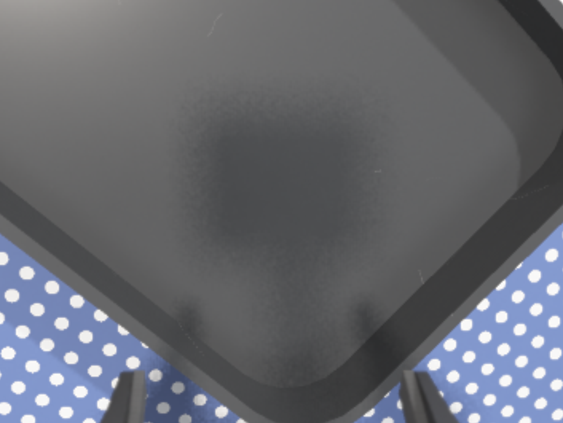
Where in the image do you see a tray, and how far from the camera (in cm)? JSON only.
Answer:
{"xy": [251, 133], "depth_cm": 23.6}

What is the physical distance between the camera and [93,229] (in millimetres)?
235

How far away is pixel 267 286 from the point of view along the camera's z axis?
251mm

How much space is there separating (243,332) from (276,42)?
96 millimetres

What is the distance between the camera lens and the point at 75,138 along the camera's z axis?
8.90 inches

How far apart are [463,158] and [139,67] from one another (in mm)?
108

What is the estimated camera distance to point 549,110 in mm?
253

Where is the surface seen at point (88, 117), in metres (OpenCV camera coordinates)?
(-0.058, -0.028, 0.225)

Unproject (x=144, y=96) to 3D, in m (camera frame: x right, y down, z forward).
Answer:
(-0.041, -0.035, 0.227)

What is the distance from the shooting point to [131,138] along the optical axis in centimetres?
22.9

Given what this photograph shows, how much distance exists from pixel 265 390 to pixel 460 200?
0.092 metres

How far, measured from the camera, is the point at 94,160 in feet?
0.751

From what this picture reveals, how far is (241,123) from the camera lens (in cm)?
23.5

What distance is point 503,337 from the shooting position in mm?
277
